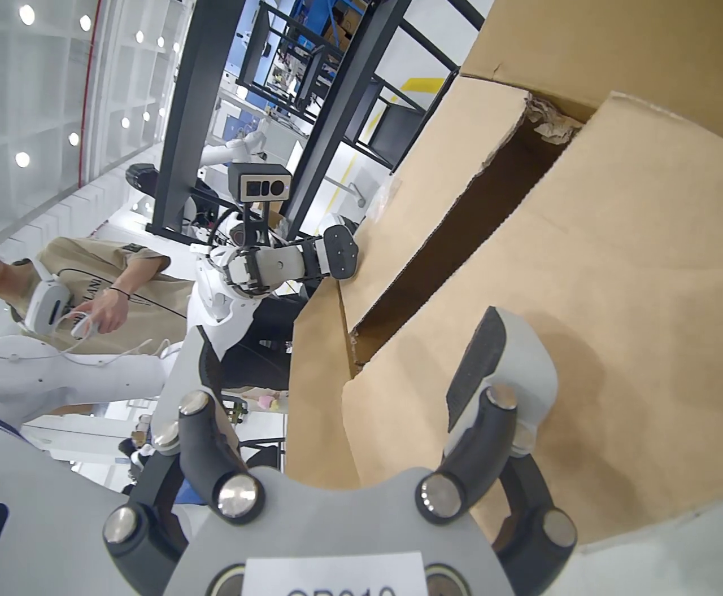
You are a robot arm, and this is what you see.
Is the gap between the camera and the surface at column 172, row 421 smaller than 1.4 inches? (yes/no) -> No
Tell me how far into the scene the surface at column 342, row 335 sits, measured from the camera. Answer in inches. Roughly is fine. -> 11 inches
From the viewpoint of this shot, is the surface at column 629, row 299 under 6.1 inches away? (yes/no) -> Yes
